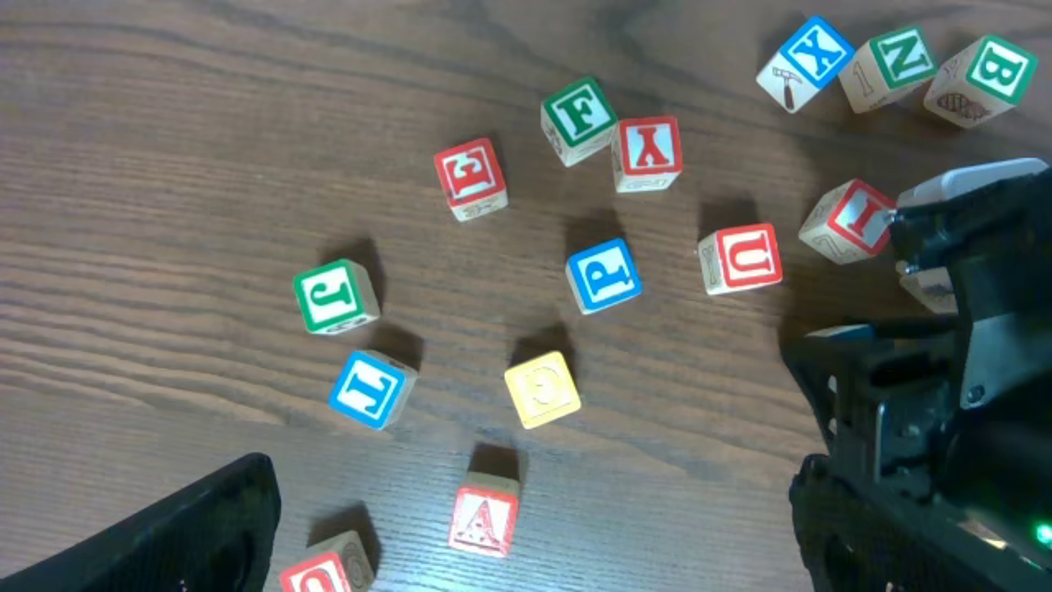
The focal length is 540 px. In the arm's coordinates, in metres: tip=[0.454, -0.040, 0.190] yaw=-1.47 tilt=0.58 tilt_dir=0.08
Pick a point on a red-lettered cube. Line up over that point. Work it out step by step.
Red-lettered cube: at (466, 163)
Where the gripper would land: (522, 406)
Offset right in the picture ≈ -0.030 m
Offset up in the picture ≈ 0.122 m
Picture right, in the arm's axes = (cos(yaw), sin(yaw)) = (cos(-1.47), sin(-1.47)) = (0.101, -0.995)
Picture up, in the arm's axes = (-sin(yaw), cos(yaw)) = (0.995, 0.101)
Move = offset right × picture right + offset up × picture up = -0.030 × (0.101, -0.995) + 0.122 × (0.995, 0.101) = (0.118, 0.042) m
Goal = tip + move = (0.454, -0.040) + (0.118, 0.042) = (0.572, 0.002) m
Length of the move = √(0.118² + 0.042²) = 0.125 m
Lined up to begin with (within 0.02 m)? 0.125 ≥ 0.02, so no
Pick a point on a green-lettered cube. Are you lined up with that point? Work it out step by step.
Green-lettered cube: at (334, 286)
Where the gripper would land: (522, 406)
Offset right in the picture ≈ -0.095 m
Offset up in the picture ≈ 0.058 m
Picture right, in the arm's axes = (cos(yaw), sin(yaw)) = (cos(-1.47), sin(-1.47)) = (0.101, -0.995)
Picture up, in the arm's axes = (-sin(yaw), cos(yaw)) = (0.995, 0.101)
Move = offset right × picture right + offset up × picture up = -0.095 × (0.101, -0.995) + 0.058 × (0.995, 0.101) = (0.048, 0.100) m
Goal = tip + move = (0.454, -0.040) + (0.048, 0.100) = (0.502, 0.060) m
Length of the move = √(0.048² + 0.100²) = 0.111 m
Lined up (within 0.02 m)? 0.111 ≥ 0.02, so no
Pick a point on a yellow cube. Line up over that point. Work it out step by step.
Yellow cube: at (538, 379)
Where the gripper would land: (522, 406)
Offset right in the picture ≈ 0.007 m
Offset up in the picture ≈ 0.013 m
Picture right, in the arm's axes = (cos(yaw), sin(yaw)) = (cos(-1.47), sin(-1.47)) = (0.101, -0.995)
Picture up, in the arm's axes = (-sin(yaw), cos(yaw)) = (0.995, 0.101)
Move = offset right × picture right + offset up × picture up = 0.007 × (0.101, -0.995) + 0.013 × (0.995, 0.101) = (0.014, -0.006) m
Goal = tip + move = (0.454, -0.040) + (0.014, -0.006) = (0.468, -0.046) m
Length of the move = √(0.014² + (-0.006)²) = 0.015 m
Lined up to begin with (within 0.02 m)? 0.015 < 0.02, so yes
